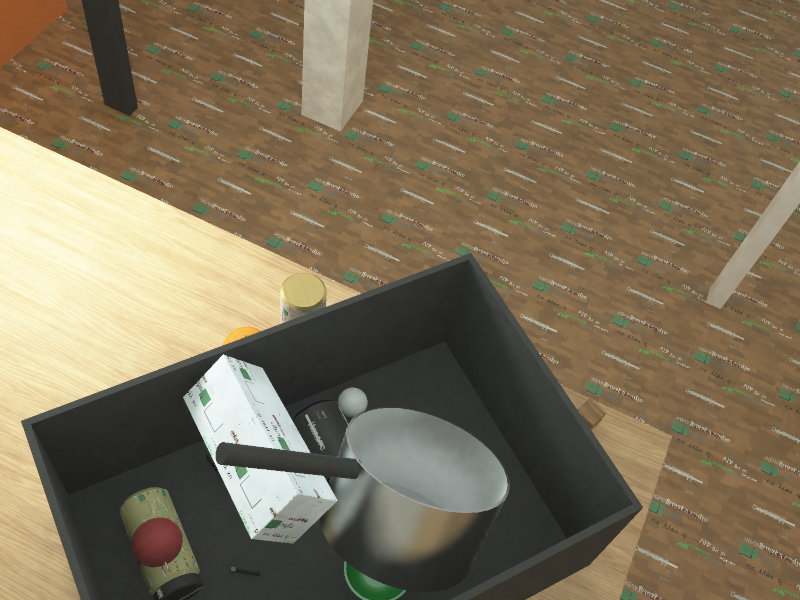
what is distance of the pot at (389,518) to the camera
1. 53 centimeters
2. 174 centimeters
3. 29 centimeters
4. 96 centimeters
4.
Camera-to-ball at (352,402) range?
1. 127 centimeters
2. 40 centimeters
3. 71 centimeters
1.
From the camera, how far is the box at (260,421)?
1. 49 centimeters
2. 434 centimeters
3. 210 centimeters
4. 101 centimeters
4.
